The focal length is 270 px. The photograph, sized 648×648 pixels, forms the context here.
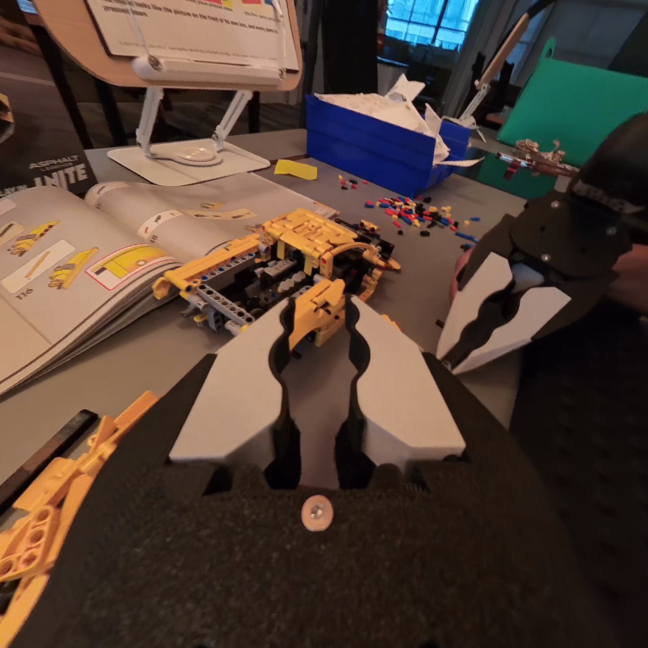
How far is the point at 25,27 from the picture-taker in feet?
0.817

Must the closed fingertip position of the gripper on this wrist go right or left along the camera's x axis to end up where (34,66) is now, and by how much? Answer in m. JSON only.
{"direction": "left", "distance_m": 0.280}

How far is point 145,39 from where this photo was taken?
291 millimetres

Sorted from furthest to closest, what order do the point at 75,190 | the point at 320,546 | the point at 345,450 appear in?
the point at 75,190 → the point at 345,450 → the point at 320,546

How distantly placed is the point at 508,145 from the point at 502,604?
153.6 centimetres

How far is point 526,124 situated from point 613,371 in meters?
1.288

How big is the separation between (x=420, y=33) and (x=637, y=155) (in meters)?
7.299

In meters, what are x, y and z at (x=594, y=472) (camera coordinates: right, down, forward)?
(0.173, 0.095, 0.174)

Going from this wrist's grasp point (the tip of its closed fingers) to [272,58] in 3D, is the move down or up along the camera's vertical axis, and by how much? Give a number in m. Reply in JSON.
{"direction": "up", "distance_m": 0.380}

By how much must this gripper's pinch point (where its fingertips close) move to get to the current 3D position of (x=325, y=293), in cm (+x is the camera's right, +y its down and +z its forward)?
(0.1, -1.0, 6.1)

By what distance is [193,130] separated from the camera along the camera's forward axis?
7.976 feet

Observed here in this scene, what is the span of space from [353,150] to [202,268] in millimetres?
462

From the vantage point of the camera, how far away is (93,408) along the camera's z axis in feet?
0.566

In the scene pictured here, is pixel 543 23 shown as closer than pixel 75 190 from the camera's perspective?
No

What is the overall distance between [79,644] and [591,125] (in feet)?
5.055

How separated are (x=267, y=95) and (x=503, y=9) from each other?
14.762 feet

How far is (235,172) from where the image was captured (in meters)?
0.465

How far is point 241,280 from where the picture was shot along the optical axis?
0.793ft

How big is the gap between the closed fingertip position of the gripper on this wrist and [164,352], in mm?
139

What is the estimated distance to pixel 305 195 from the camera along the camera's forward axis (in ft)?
1.486

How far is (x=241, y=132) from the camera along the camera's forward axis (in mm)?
2914

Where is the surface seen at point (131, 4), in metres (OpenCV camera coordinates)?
(-0.197, -0.328, 0.279)

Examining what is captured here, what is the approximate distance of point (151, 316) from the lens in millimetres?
229

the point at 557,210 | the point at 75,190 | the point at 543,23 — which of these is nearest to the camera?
the point at 557,210

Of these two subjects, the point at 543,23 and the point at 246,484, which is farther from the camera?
the point at 543,23

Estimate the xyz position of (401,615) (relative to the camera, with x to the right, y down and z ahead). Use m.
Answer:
(0.011, 0.042, 0.039)

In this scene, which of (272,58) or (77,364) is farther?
(272,58)
